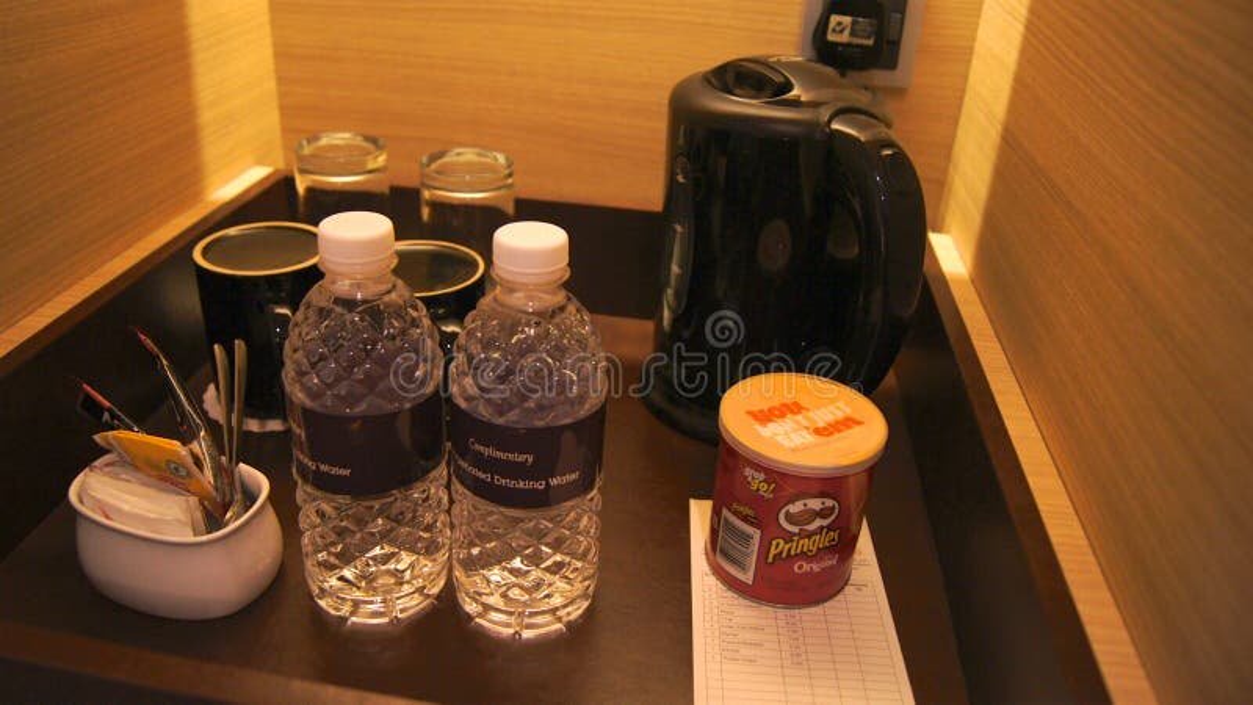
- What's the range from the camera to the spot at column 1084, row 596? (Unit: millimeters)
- Roughly 547 millimeters.
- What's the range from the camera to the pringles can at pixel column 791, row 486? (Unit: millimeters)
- Roughly 604 millimeters.
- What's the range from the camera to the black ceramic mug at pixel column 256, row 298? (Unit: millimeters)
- Roughly 685 millimeters.
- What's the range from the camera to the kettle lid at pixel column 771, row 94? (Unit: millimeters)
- Roughly 693 millimeters.
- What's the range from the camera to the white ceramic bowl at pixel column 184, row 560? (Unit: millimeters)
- Roughly 593 millimeters.
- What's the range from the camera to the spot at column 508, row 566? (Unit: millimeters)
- Roughly 647 millimeters.
